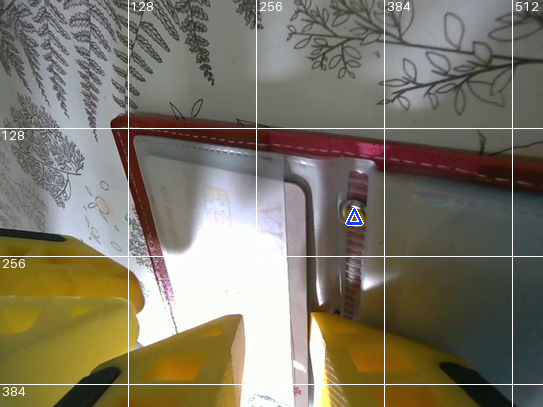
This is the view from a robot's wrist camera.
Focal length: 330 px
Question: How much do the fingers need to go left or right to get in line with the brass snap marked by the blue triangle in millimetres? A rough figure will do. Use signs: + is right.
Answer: +16

